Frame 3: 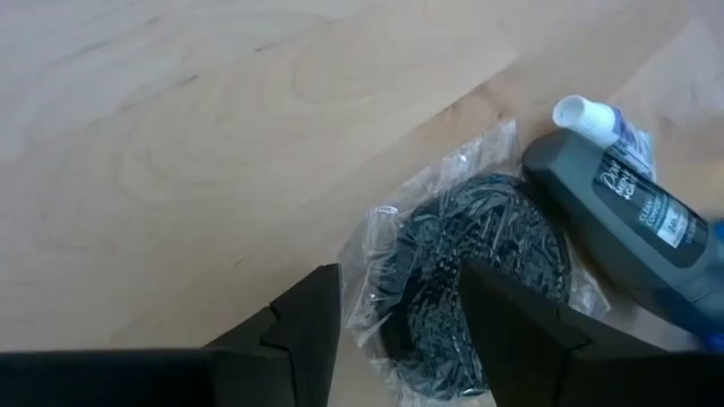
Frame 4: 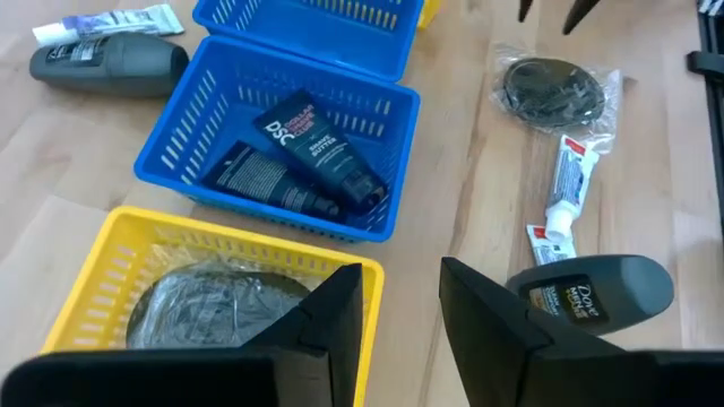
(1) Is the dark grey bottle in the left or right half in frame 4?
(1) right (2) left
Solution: 2
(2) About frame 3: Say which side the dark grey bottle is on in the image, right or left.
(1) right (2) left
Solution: 1
